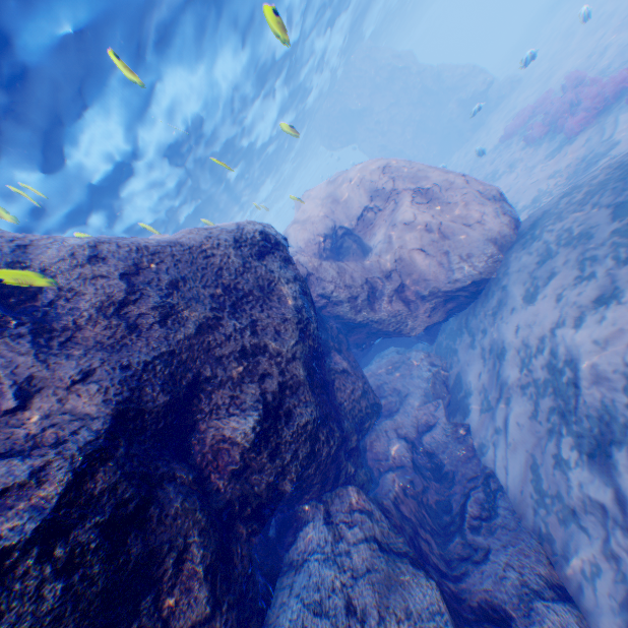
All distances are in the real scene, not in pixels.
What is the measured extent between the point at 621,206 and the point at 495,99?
27.8 metres

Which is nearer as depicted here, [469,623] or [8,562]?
[8,562]

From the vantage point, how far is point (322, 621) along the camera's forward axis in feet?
11.7

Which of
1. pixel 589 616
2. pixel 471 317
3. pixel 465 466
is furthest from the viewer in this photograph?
pixel 471 317

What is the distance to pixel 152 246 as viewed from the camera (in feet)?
15.4

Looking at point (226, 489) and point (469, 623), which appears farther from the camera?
point (469, 623)

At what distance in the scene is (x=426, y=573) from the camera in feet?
13.0

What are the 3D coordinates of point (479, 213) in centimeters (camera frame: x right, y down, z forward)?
(429, -260, 840)

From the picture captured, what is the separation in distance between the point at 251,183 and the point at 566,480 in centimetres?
2903

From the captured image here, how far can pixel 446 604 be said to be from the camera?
3.73 meters

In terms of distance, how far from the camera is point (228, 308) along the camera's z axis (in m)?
4.82

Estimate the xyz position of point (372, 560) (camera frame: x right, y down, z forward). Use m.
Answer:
(0.75, 3.16, 4.19)

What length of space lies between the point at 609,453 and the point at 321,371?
4.05m

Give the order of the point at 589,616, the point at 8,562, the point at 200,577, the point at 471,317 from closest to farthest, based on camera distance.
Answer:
1. the point at 8,562
2. the point at 200,577
3. the point at 589,616
4. the point at 471,317

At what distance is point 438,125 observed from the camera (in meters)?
30.7

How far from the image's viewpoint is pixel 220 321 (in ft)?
15.2

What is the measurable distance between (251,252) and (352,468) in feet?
13.8

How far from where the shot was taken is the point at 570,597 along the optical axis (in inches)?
157

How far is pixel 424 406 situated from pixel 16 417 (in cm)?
773

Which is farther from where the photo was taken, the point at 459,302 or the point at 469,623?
the point at 459,302

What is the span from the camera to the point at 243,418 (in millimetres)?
4030

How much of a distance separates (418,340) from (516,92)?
961 inches

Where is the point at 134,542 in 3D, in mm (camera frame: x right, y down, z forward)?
(-1450, 1847, 2654)
